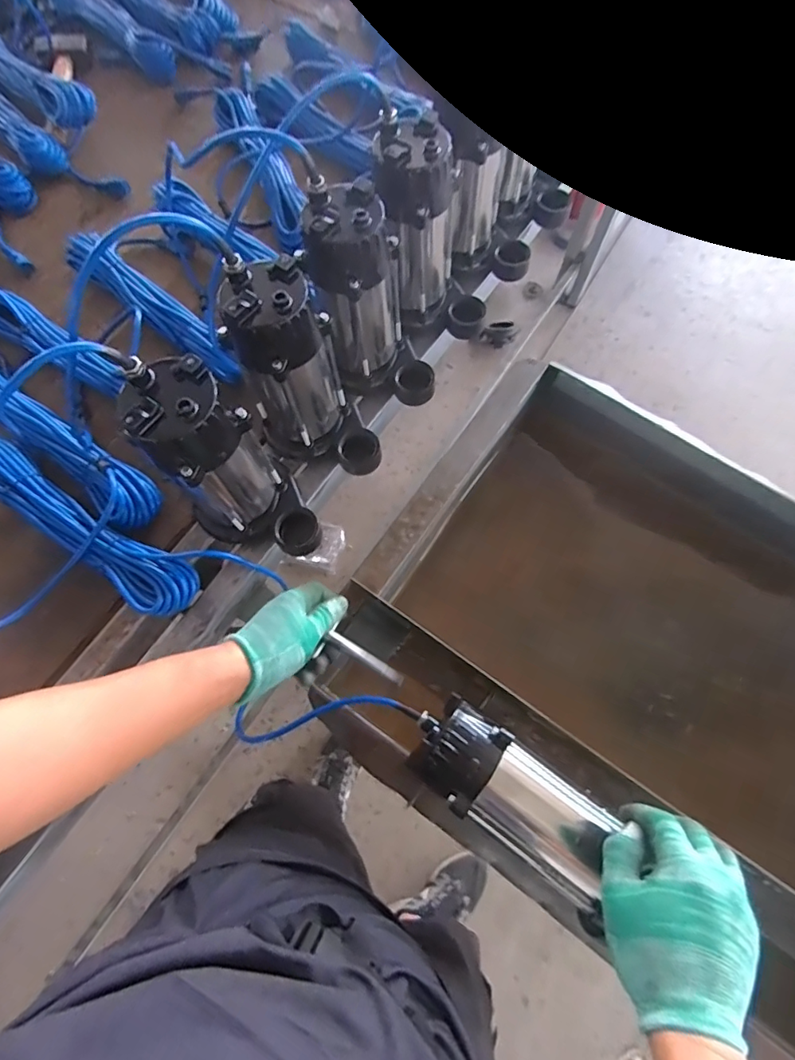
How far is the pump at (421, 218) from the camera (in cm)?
62.3
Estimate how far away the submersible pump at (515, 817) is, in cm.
47.5
